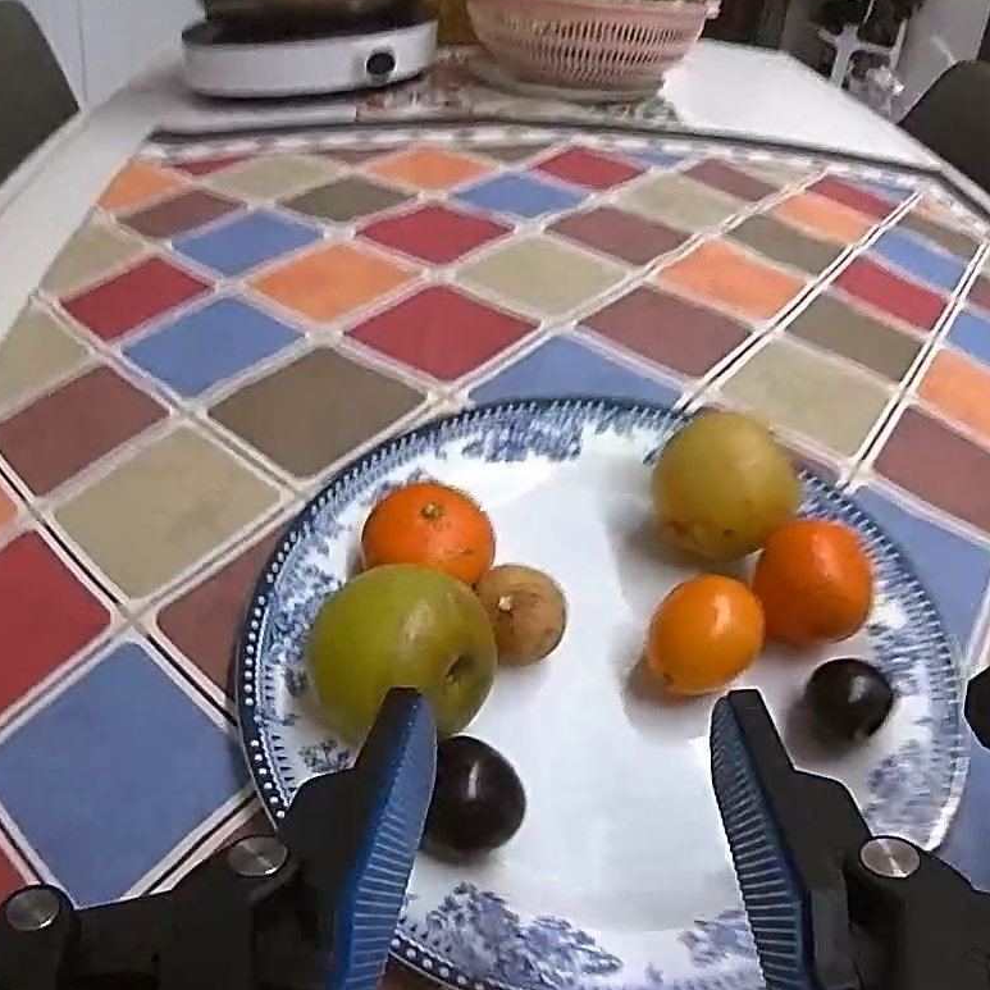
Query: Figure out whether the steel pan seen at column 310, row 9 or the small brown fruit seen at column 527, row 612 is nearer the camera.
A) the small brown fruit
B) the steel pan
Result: A
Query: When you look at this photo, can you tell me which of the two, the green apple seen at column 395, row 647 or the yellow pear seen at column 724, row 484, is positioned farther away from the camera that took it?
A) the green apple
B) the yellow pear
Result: B
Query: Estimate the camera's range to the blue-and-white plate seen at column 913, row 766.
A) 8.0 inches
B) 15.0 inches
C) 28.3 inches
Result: A
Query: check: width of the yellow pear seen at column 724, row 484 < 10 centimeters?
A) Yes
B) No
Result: A
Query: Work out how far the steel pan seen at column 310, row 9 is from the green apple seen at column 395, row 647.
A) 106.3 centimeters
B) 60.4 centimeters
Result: B
